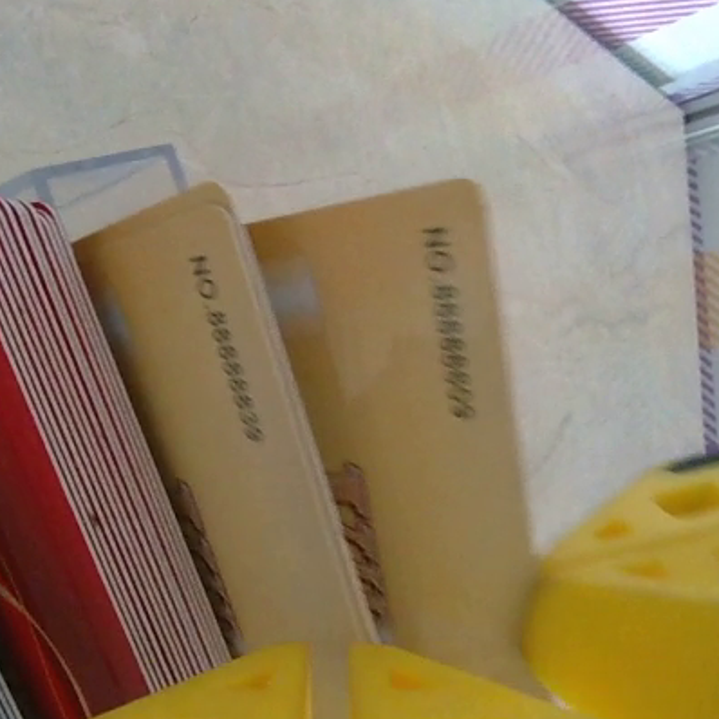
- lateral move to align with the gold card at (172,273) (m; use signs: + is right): -0.02
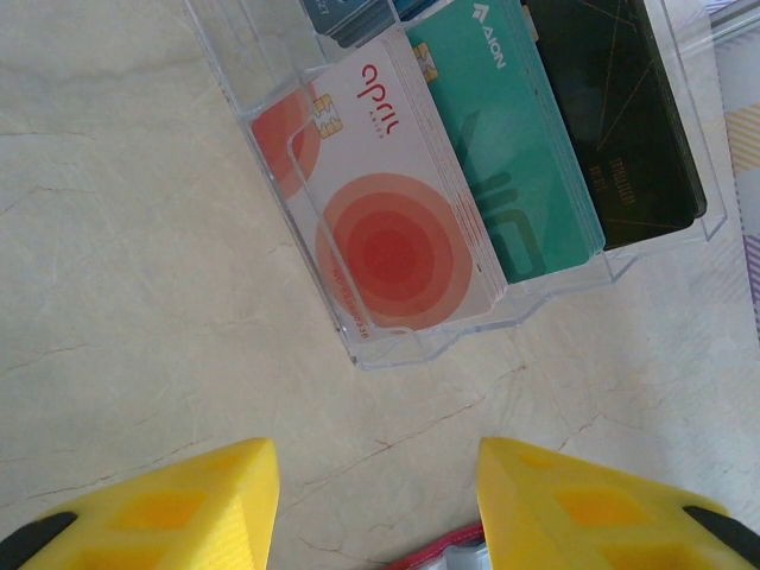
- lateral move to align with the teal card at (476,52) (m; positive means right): +0.03
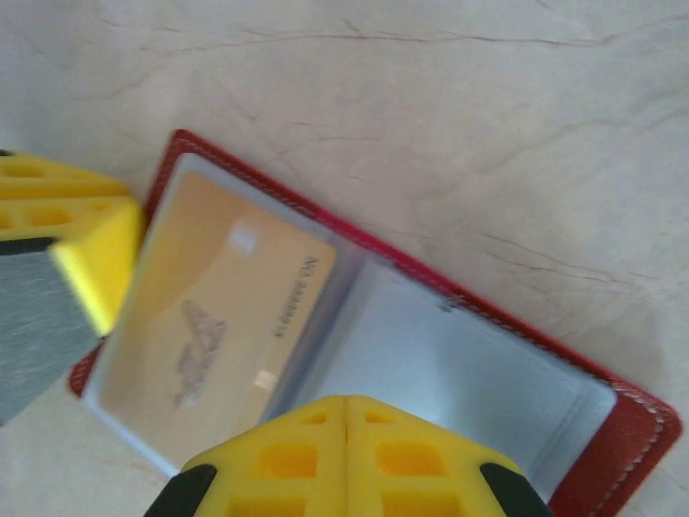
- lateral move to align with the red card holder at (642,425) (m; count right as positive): +0.07
